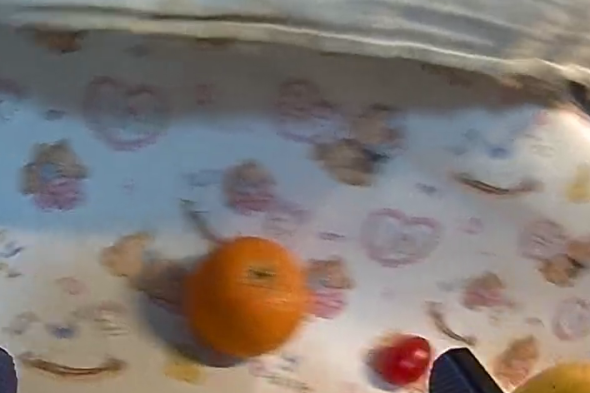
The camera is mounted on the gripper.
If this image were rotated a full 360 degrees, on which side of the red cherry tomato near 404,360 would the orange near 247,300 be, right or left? left
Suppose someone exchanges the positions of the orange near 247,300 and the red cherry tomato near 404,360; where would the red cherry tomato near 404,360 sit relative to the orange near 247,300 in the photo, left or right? left
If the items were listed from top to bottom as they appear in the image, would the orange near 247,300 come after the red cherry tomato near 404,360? no
